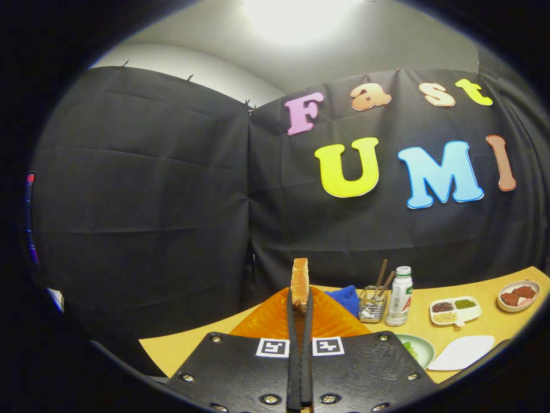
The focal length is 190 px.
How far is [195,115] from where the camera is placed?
844 millimetres

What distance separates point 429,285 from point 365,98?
3.548 feet

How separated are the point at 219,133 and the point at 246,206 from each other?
20.51 inches

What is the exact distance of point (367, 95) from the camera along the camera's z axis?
0.733 meters

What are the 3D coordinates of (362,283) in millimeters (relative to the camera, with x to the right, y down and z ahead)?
(375, 389, 696)

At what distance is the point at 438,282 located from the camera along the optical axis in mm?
483

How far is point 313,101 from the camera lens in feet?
3.075

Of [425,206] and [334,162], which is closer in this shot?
[425,206]

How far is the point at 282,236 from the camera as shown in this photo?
3.205 feet

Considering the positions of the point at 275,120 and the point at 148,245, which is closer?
the point at 148,245

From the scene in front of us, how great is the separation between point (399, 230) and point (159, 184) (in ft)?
3.384

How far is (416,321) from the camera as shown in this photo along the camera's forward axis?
30.3 cm

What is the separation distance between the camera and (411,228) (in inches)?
23.40

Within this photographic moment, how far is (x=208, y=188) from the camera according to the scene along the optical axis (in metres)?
0.918

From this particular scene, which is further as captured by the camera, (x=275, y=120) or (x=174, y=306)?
(x=275, y=120)

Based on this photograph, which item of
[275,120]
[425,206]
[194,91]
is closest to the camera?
[425,206]

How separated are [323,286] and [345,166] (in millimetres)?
650

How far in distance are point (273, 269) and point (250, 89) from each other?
1.759 meters

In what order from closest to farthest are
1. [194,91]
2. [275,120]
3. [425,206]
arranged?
[425,206] < [194,91] < [275,120]

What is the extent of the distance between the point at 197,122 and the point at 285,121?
514 mm

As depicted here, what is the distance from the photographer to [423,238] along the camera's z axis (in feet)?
1.819

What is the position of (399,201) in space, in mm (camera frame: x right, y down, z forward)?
(494, -28, 636)

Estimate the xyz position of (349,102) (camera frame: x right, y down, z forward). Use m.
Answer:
(0.368, -0.642, 0.798)
